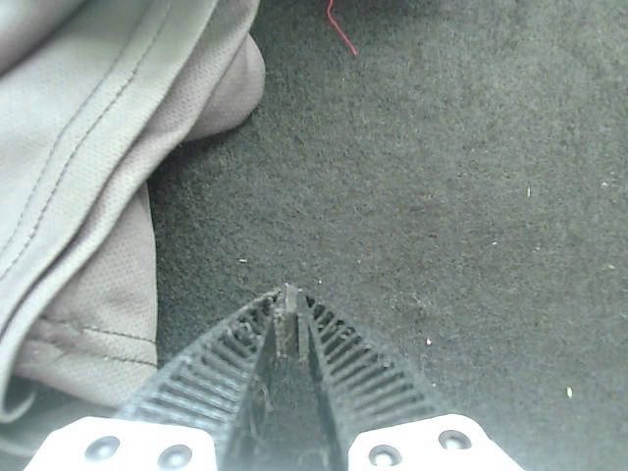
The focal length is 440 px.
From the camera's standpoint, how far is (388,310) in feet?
0.473

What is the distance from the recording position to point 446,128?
0.150m

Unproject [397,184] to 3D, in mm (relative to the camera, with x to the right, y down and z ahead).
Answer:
(30, -15, 149)

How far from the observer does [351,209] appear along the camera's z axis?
14.9cm

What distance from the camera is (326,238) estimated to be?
14.9 centimetres

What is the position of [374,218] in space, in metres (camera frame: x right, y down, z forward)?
(0.022, -0.004, 0.148)

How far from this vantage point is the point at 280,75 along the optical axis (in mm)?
161

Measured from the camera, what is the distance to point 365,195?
149mm

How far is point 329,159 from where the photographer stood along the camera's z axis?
152mm

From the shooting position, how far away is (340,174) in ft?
0.495
